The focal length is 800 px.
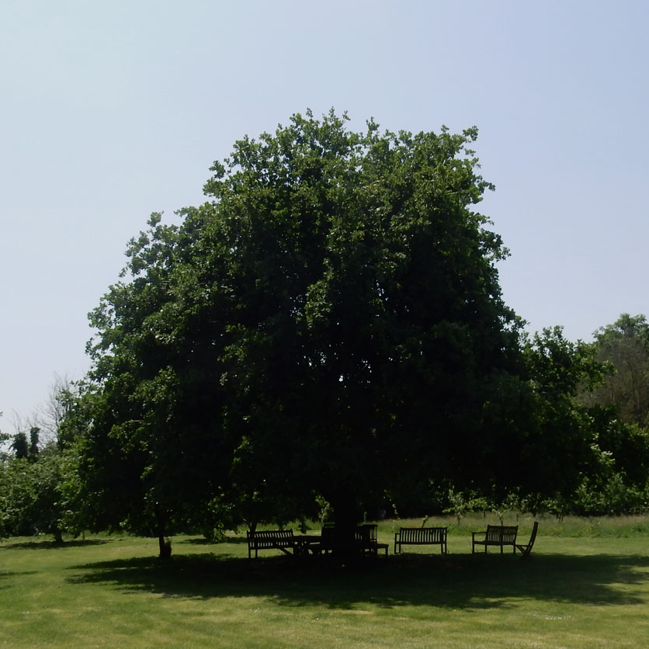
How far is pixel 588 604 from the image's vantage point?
14.0m

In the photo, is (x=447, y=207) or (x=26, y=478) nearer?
(x=447, y=207)

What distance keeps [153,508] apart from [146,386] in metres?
4.54

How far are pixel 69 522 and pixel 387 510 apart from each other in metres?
20.2

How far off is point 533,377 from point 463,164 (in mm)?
6345

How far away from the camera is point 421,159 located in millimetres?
21539

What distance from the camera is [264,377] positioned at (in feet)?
63.1

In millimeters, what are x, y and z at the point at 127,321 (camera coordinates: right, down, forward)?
(-6165, -90, 25295)

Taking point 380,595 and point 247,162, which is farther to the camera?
point 247,162

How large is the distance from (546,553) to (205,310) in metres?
13.0

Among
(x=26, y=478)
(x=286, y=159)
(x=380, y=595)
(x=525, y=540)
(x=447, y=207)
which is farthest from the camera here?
(x=26, y=478)

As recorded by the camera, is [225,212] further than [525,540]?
No

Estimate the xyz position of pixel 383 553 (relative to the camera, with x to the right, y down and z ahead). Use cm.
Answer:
(197, 758, 2655)

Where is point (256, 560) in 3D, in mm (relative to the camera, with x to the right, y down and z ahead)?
(-2121, 7362, 25142)

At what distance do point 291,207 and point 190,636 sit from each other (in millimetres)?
11959

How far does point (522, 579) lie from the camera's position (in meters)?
18.1

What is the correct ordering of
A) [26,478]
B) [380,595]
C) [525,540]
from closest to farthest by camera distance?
[380,595], [525,540], [26,478]

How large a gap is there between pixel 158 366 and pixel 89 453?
13.2ft

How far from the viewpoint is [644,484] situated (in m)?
26.9

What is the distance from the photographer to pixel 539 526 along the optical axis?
114 feet

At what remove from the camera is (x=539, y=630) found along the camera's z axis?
445 inches

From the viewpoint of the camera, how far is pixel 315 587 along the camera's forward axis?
59.0 ft

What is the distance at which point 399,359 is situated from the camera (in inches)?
742
